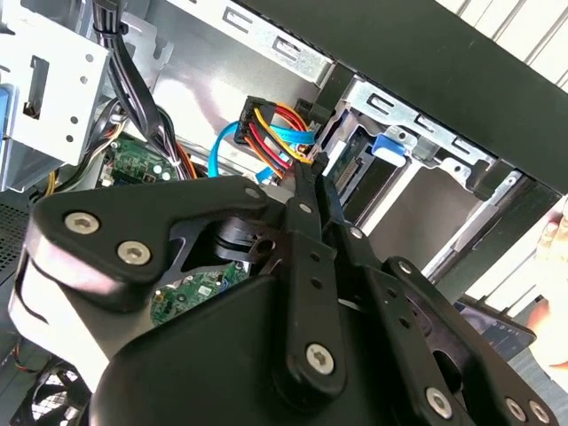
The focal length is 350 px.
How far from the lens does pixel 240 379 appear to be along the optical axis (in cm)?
6.2

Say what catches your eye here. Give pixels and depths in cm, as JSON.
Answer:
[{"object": "black connector", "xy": [317, 168], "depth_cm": 16.3}]

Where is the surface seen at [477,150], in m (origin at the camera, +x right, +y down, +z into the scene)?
(0.091, -0.028, 0.163)

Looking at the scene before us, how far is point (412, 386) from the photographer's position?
0.066 meters

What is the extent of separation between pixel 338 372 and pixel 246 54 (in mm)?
288

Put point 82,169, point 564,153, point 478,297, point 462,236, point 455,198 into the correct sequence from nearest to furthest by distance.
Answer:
1. point 564,153
2. point 462,236
3. point 455,198
4. point 82,169
5. point 478,297

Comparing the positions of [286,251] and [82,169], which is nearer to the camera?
[286,251]

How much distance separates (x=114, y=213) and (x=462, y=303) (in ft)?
1.454

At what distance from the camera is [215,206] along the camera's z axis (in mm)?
97

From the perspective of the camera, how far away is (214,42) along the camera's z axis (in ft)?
0.960

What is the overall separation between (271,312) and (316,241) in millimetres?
28

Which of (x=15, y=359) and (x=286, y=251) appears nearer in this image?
(x=286, y=251)

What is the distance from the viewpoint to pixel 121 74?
7.27 inches

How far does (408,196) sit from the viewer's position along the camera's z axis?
28.7cm

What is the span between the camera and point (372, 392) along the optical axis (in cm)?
7.1

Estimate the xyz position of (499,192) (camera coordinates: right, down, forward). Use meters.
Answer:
(0.109, -0.009, 0.176)

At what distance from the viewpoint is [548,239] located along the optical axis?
37.7 cm
